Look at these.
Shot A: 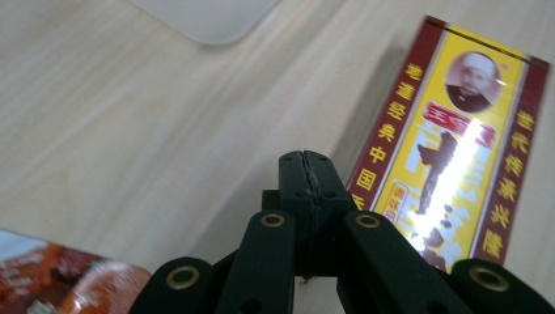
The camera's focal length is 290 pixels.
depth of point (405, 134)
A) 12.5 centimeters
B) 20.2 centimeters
A)
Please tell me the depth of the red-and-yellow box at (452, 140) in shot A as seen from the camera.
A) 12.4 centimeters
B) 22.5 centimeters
A)
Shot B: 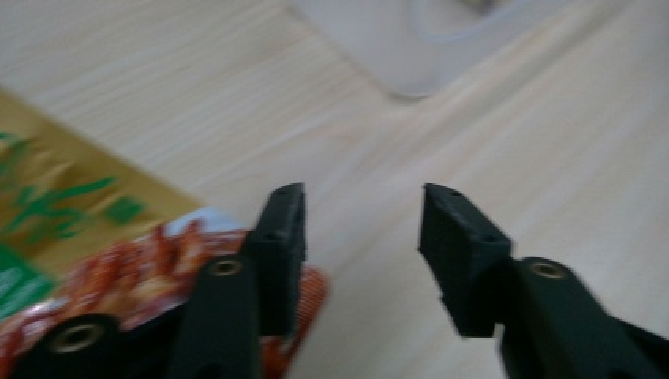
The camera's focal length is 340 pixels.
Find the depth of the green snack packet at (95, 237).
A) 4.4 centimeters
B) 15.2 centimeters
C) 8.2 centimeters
B)
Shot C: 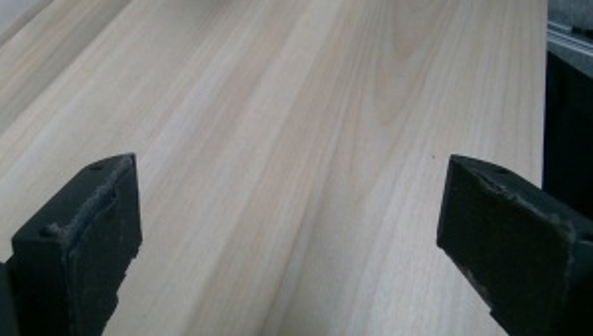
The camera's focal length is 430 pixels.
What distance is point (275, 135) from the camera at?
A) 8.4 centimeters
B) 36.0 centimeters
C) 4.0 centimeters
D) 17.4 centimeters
D)
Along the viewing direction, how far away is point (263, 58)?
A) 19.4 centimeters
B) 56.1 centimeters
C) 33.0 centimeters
A)
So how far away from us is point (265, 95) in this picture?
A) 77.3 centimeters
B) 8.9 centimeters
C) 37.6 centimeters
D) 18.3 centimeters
D)
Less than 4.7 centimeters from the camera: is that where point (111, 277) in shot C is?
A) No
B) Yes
A)
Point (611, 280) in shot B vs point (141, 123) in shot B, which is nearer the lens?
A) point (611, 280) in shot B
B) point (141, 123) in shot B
A)
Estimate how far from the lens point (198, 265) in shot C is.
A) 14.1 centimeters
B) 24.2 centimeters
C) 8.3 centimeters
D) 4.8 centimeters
A)
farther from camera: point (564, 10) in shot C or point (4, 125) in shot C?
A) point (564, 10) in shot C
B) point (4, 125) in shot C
A)
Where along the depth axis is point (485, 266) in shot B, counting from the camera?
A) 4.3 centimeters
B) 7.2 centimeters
B)
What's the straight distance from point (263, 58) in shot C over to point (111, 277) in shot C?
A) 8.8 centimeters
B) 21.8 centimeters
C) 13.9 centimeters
C)
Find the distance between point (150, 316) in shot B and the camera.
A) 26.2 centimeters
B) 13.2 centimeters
B)
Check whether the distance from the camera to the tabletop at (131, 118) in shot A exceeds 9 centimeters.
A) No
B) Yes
B)
